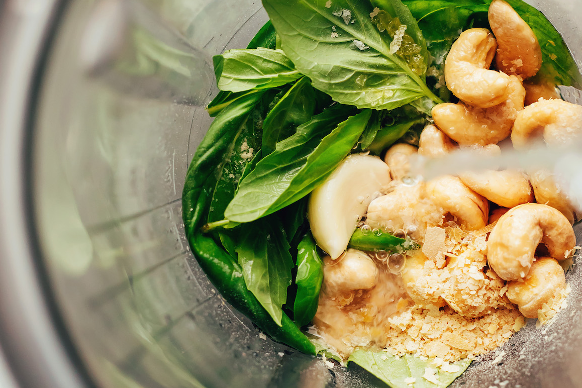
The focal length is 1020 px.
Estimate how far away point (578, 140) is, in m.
0.256
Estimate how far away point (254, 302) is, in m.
0.265
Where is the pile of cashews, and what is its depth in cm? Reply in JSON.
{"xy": [484, 131], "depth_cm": 26.7}
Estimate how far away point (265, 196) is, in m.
0.258
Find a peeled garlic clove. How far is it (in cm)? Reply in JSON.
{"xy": [346, 201], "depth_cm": 26.7}
